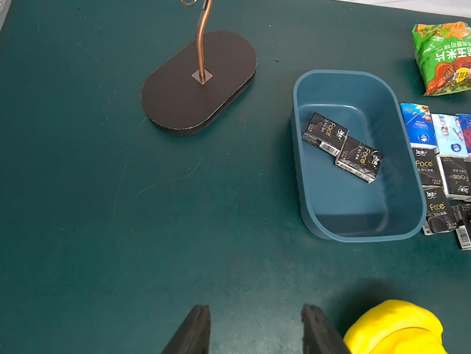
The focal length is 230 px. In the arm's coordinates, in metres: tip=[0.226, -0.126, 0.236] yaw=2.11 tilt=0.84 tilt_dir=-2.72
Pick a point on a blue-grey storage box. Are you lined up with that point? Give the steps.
Blue-grey storage box: pixel (349, 210)
Spot straight below the gripper: (237, 294)
Offset right in the picture: about 0.166 m
Offset up in the picture: about 0.107 m
Picture right, in the arm's axes = (cos(yaw), sin(yaw)) = (cos(2.11), sin(2.11)) = (-0.513, 0.858)
Picture up, in the arm's axes = (-sin(yaw), cos(yaw)) = (-0.858, -0.513)
Move = offset right * picture right + offset up * picture up = 0.166 * (-0.513, 0.858) + 0.107 * (-0.858, -0.513) = (-0.177, 0.088) m
Goal = tip + move = (0.226, -0.126) + (-0.177, 0.088) = (0.049, -0.038) m
Distance to move = sqrt((-0.177)^2 + 0.088^2) = 0.198 m
Lined up (within 0.02 m)? 0.198 >= 0.02, so no
